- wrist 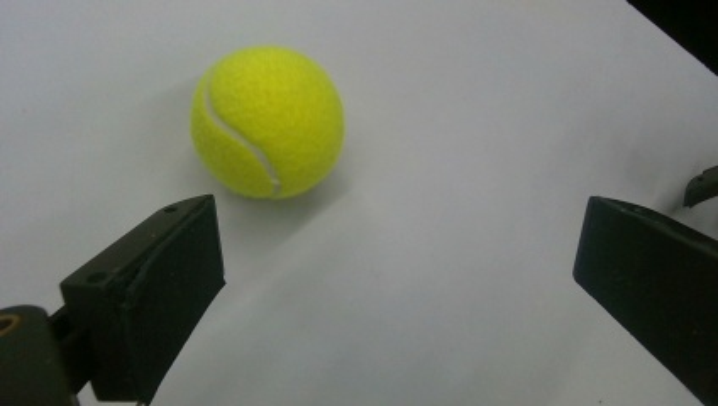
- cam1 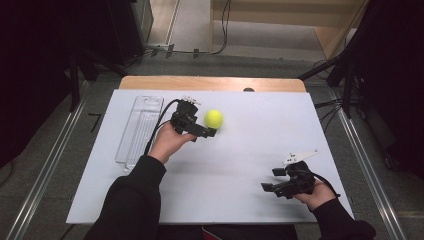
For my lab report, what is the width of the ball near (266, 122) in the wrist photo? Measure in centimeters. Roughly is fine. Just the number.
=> 6
